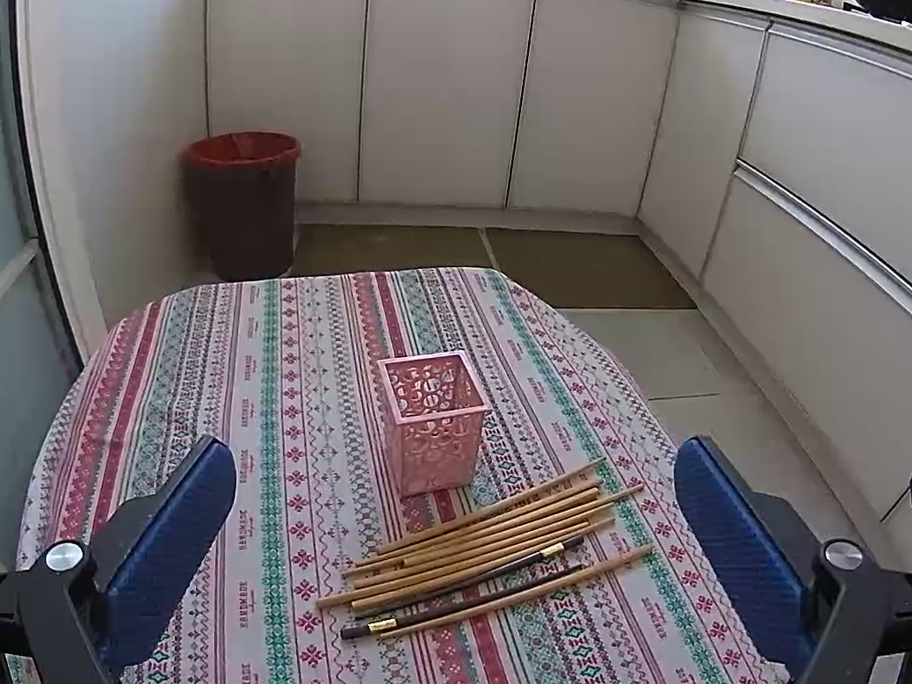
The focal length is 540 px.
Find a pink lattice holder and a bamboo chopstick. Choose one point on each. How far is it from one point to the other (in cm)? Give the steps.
Pink lattice holder: at (455, 414), depth: about 40.9 cm
Bamboo chopstick: at (631, 556), depth: about 40.4 cm
Gap in the image plane: about 19.7 cm
Depth gap = 40.9 - 40.4 = 0.5 cm
Total distance = sqrt(gap in the image plane^2 + depth gap^2) = sqrt(19.7^2 + 0.5^2) = 19.7 cm
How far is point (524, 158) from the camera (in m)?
1.394
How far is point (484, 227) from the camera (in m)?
1.509
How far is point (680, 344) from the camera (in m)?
1.141
